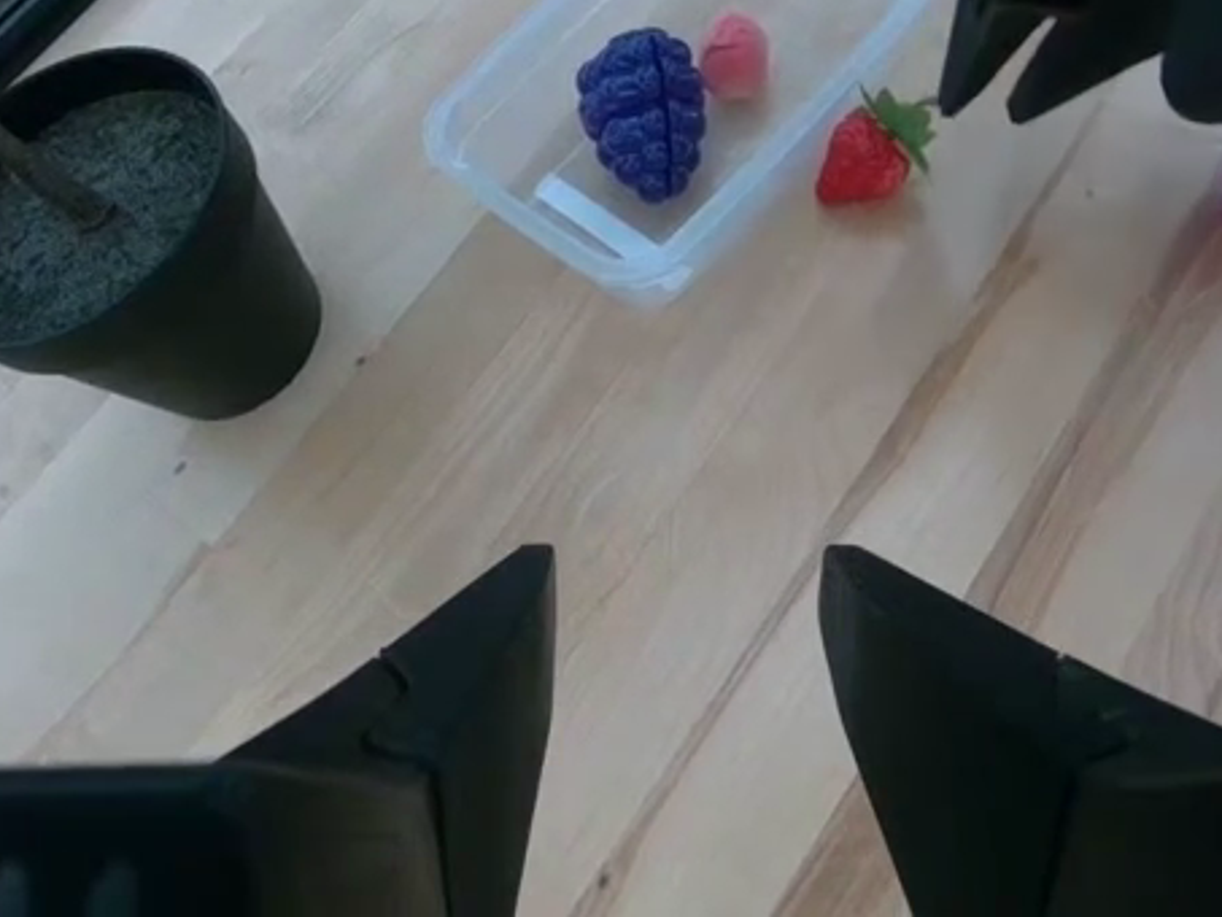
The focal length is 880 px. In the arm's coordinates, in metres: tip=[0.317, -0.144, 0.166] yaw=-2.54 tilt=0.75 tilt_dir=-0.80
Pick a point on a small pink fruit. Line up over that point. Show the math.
Small pink fruit: at (735, 49)
Spot straight below the gripper: (741, 714)
Error right in the picture ≈ 0.012 m
Error up in the picture ≈ 0.248 m
Picture right, in the arm's axes = (cos(yaw), sin(yaw)) = (cos(-2.54), sin(-2.54)) = (-0.824, -0.566)
Picture up, in the arm's axes = (-sin(yaw), cos(yaw)) = (0.566, -0.824)
Move = error right · picture right + error up · picture up = 0.012 · (-0.824, -0.566) + 0.248 · (0.566, -0.824) = (0.130, -0.211) m
Goal = tip + move = (0.317, -0.144) + (0.130, -0.211) = (0.447, -0.355) m
Distance to move = √(0.130² + (-0.211)²) = 0.248 m
Lined up already (within 0.02 m)? 0.248 ≥ 0.02, so no
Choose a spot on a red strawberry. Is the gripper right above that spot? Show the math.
Red strawberry: at (880, 136)
Spot straight below the gripper: (741, 714)
Error right in the picture ≈ 0.062 m
Error up in the picture ≈ 0.195 m
Picture right, in the arm's axes = (cos(yaw), sin(yaw)) = (cos(-2.54), sin(-2.54)) = (-0.824, -0.566)
Picture up, in the arm's axes = (-sin(yaw), cos(yaw)) = (0.566, -0.824)
Move = error right · picture right + error up · picture up = 0.062 · (-0.824, -0.566) + 0.195 · (0.566, -0.824) = (0.059, -0.196) m
Goal = tip + move = (0.317, -0.144) + (0.059, -0.196) = (0.376, -0.340) m
Distance to move = √(0.059² + (-0.196)²) = 0.205 m
Lined up (within 0.02 m)? 0.205 ≥ 0.02, so no
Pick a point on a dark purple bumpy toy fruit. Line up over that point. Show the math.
Dark purple bumpy toy fruit: at (640, 79)
Spot straight below the gripper: (741, 714)
Error right in the picture ≈ -0.021 m
Error up in the picture ≈ 0.216 m
Picture right, in the arm's axes = (cos(yaw), sin(yaw)) = (cos(-2.54), sin(-2.54)) = (-0.824, -0.566)
Picture up, in the arm's axes = (-sin(yaw), cos(yaw)) = (0.566, -0.824)
Move = error right · picture right + error up · picture up = -0.021 · (-0.824, -0.566) + 0.216 · (0.566, -0.824) = (0.140, -0.166) m
Goal = tip + move = (0.317, -0.144) + (0.140, -0.166) = (0.457, -0.310) m
Distance to move = √(0.140² + (-0.166)²) = 0.217 m
Lined up already (within 0.02 m)? 0.217 ≥ 0.02, so no
